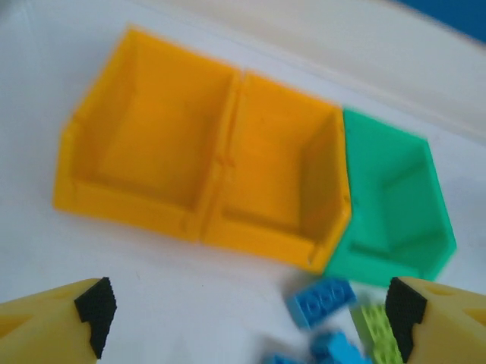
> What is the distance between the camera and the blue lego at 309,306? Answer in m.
Roughly 0.275 metres.
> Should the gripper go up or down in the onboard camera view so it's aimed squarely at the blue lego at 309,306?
Down.
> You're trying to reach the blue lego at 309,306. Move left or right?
Right.
